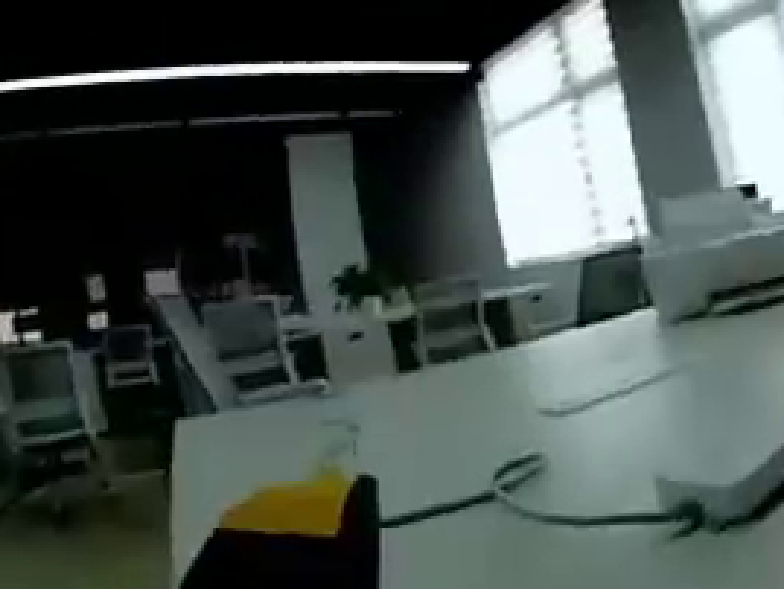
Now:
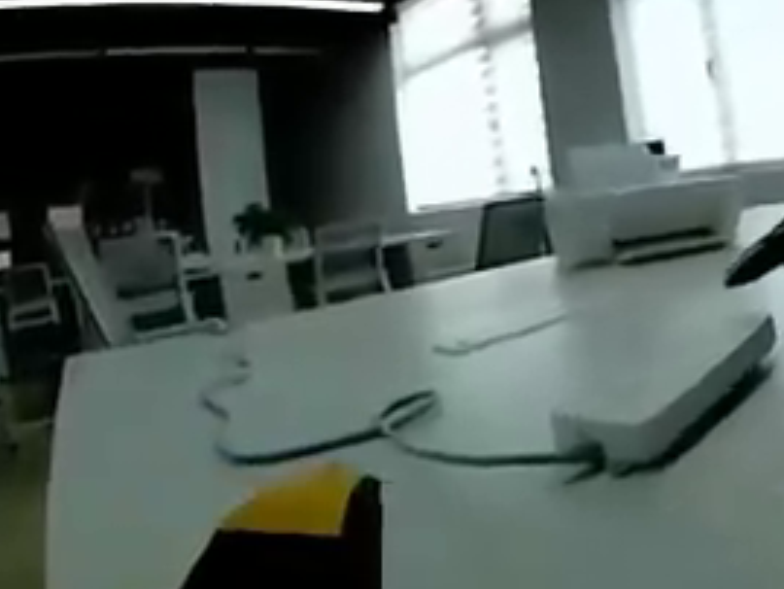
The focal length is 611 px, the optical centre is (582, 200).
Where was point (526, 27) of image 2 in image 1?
[612, 78]
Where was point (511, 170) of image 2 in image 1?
[607, 221]
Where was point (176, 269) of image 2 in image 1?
[276, 330]
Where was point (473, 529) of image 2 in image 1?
[581, 583]
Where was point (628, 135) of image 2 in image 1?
[720, 181]
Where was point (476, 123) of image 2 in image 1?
[570, 176]
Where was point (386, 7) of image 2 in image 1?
[472, 66]
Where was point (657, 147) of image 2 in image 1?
[749, 190]
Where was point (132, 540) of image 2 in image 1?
out of view
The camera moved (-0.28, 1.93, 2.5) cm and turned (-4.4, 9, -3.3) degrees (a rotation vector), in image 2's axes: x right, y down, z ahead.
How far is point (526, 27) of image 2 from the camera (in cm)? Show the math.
Same point in image 1: (612, 78)
Lens distortion: small
With the camera's turn undone = (612, 78) rotated by (4.4, -9, 3.3) degrees = (524, 27)
Parallax in x = 524 - 526 = -2 px, too small to triangulate
Depth by eye: about 390.3 cm
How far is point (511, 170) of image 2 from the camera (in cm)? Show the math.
Same point in image 1: (607, 221)
Lens distortion: small
With the camera's turn undone = (607, 221) rotated by (4.4, -9, 3.3) degrees = (511, 173)
Parallax in y = 173 - 170 = 3 px, too small to triangulate
Depth by eye: about 410.8 cm
